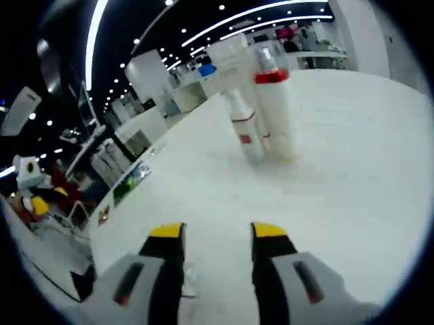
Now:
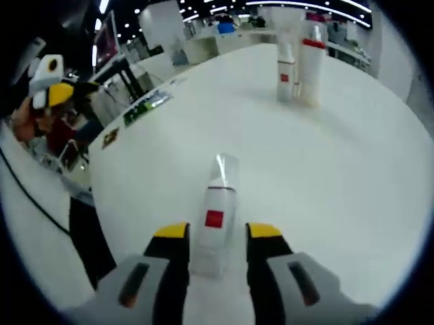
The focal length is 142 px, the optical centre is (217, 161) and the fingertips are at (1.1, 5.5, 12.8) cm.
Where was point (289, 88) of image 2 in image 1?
[256, 147]
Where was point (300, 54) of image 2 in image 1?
[258, 98]
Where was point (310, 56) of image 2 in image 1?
[270, 98]
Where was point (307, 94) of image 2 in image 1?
[280, 147]
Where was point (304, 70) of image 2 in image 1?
[268, 118]
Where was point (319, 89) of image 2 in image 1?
[293, 137]
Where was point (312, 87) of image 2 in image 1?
[284, 137]
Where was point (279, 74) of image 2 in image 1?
[239, 136]
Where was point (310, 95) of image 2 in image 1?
[285, 147]
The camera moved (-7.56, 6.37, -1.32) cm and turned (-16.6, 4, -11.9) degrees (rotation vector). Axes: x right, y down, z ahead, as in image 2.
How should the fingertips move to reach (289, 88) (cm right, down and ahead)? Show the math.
Match in image 1: (256, 147)
Lens distortion: too large to triangulate
Estimated depth ≈ 20.2 cm
Right of the camera ≈ 12.4 cm
Down from the camera ≈ -12.7 cm
From the fingertips = (right, down, depth) − fingertips = (12.4, -12.7, 20.2) − (1.1, 5.5, 12.8) = (11.3, -18.2, 7.4) cm
Between the fingers? no
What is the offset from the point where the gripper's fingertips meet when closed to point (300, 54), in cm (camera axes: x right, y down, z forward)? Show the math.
Match in image 1: (258, 98)
Lens distortion: too large to triangulate
Estimated depth ≈ 15.3 cm
Right of the camera ≈ 13.6 cm
Down from the camera ≈ -17.5 cm
From the fingertips = (right, down, depth) − fingertips = (13.6, -17.5, 15.3) − (1.1, 5.5, 12.8) = (12.5, -23.0, 2.5) cm
Between the fingers? no
